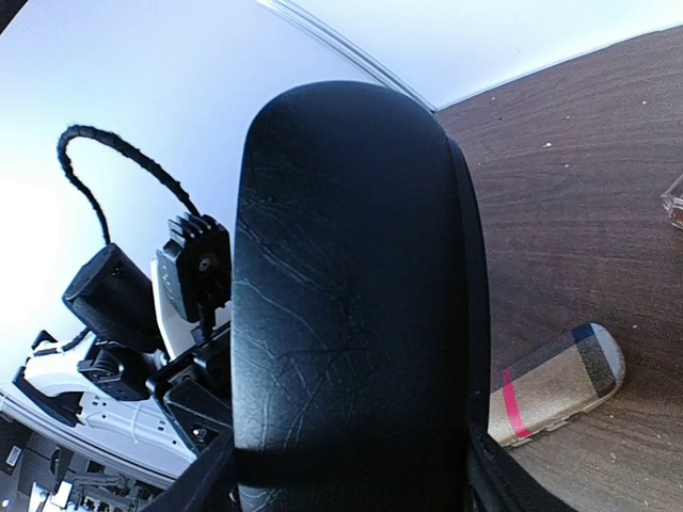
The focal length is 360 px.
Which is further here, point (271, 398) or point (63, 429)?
point (63, 429)

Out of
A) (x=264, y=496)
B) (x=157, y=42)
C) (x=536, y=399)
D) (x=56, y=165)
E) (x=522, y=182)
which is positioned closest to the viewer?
(x=264, y=496)

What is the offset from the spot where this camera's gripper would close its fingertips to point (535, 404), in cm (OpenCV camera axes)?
(13.6, 5.6, 13.2)

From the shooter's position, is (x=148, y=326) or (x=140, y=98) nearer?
(x=148, y=326)

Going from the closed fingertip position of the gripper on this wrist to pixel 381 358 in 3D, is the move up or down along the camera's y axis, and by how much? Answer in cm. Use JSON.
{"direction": "up", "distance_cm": 3.2}

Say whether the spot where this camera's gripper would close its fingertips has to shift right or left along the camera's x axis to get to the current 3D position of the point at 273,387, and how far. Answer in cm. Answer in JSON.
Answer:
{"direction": "left", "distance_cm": 1.8}

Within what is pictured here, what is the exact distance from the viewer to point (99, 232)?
0.56 m

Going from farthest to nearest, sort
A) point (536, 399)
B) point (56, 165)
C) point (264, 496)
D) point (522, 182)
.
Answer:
1. point (56, 165)
2. point (522, 182)
3. point (536, 399)
4. point (264, 496)

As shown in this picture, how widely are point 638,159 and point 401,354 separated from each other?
35.3 centimetres

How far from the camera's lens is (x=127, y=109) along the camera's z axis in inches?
22.24

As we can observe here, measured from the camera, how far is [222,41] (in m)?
0.63

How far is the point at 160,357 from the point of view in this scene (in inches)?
9.31

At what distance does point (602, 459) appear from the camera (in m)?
0.18

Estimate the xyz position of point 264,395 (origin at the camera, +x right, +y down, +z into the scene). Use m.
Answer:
(-0.018, 0.031, 0.074)

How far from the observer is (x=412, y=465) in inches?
2.79

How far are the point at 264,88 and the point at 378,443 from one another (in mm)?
731

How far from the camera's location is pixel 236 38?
64.0 cm

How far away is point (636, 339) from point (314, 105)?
279 millimetres

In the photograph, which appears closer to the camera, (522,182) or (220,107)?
(522,182)

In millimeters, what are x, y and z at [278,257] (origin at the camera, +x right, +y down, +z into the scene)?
(-15, 1, 80)

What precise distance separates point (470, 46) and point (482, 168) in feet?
0.83

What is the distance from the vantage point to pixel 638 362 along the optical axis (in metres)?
0.20

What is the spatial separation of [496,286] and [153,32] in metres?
0.76

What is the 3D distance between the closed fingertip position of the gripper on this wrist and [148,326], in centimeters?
20.2

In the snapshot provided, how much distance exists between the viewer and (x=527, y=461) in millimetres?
235

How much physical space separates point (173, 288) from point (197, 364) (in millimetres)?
47

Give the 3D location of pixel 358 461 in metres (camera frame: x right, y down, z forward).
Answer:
(0.002, 0.045, 0.070)
